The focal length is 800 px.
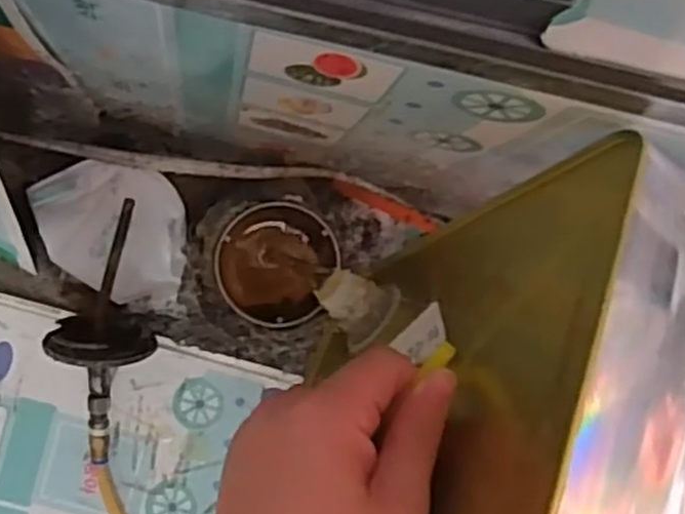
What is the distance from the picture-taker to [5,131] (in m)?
0.60

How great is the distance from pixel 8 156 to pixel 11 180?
2.0cm

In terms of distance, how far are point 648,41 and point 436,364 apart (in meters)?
0.15

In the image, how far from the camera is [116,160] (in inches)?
23.12

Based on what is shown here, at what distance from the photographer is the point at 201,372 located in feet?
2.07

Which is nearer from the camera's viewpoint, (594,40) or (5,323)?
(594,40)

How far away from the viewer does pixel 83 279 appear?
61.1 centimetres

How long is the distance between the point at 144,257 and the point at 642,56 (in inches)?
16.38

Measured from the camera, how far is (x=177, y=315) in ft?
2.05

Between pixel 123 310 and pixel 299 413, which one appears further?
pixel 123 310

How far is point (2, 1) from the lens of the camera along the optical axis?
14.37 inches

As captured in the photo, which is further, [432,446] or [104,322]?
[104,322]

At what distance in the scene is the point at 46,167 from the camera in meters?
0.62

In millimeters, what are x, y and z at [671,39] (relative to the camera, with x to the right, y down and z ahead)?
(102, -69, 269)

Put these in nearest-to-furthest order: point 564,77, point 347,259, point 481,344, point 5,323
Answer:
point 564,77
point 481,344
point 347,259
point 5,323

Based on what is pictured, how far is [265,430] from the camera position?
12.50 inches

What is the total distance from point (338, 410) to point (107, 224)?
35.3 centimetres

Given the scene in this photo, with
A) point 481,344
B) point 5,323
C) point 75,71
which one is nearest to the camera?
point 481,344

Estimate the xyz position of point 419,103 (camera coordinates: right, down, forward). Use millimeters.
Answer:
(36, -74, 395)

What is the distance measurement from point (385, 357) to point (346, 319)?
0.14m

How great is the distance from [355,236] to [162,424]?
215mm

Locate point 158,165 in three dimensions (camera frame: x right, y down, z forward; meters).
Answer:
(-0.139, -0.069, 0.590)

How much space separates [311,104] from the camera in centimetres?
44.3
